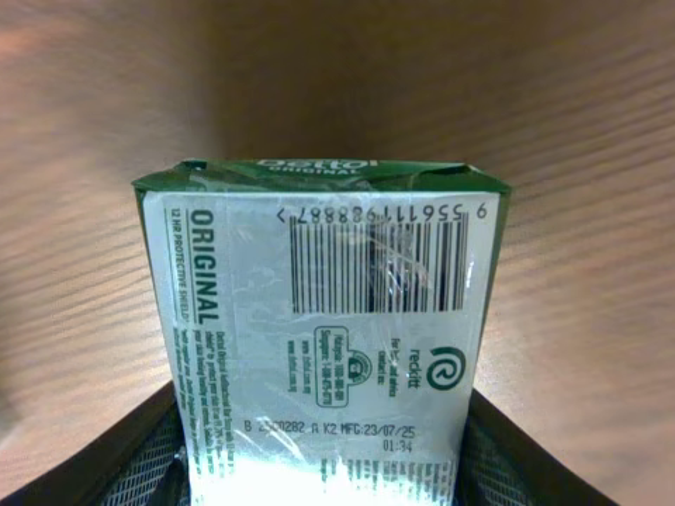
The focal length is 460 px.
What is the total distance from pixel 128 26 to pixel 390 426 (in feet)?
0.353

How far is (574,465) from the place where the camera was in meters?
0.160

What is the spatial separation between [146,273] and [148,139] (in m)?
0.039

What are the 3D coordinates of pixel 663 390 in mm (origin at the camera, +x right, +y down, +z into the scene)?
(104, 44, 149)

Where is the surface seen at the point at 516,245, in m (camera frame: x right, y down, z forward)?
(0.050, -0.002, 0.130)

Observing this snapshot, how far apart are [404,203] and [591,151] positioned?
0.084 meters

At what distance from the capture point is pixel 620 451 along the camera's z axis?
0.158m

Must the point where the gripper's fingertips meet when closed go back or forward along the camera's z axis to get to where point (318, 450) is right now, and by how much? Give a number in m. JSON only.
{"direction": "back", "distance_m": 0.018}

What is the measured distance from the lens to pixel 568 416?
0.500 feet

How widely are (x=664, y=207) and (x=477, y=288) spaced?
92 mm

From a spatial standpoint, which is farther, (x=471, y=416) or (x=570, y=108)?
(x=570, y=108)

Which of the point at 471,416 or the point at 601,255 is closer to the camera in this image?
the point at 471,416

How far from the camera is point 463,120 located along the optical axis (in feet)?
0.385

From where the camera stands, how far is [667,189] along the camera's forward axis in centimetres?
12.5

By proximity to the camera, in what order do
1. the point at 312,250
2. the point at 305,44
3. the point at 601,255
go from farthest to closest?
1. the point at 601,255
2. the point at 305,44
3. the point at 312,250

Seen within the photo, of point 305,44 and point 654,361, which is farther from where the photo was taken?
point 654,361

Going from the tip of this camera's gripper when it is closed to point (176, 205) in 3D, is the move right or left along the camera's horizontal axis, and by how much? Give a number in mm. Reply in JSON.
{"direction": "left", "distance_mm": 18}

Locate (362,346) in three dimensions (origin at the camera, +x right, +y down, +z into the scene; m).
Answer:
(0.004, 0.014, 0.070)

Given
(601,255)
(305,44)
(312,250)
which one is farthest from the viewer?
(601,255)

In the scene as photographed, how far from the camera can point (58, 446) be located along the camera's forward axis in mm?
154

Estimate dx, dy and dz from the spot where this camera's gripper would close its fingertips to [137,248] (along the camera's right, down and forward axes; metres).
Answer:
(-0.053, -0.036, 0.034)

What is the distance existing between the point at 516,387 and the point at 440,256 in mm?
102

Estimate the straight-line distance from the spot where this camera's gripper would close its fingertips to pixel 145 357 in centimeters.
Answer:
7.3

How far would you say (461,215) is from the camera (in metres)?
0.063

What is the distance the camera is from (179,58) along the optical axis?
4.35 inches

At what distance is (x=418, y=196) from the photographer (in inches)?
2.46
